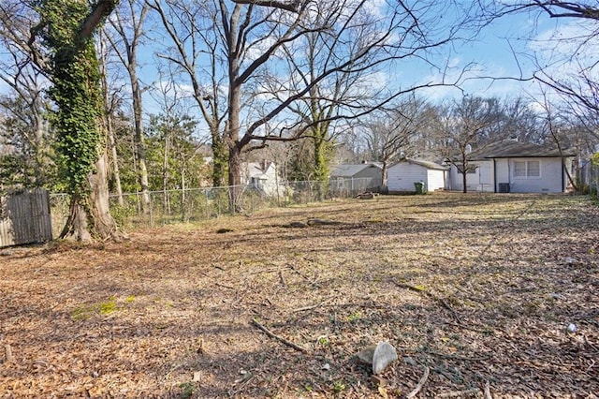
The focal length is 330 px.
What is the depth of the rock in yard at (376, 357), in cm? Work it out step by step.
Endpoints: (365, 363), (389, 342)
Real size ≈ 25.0 cm
Size in pixels = √((389 − 365)² + (363 − 342)²) = 32 px
Depth = focal length × real size ÷ size in pixels = 330 × 25.0 ÷ 32 = 257.8 cm
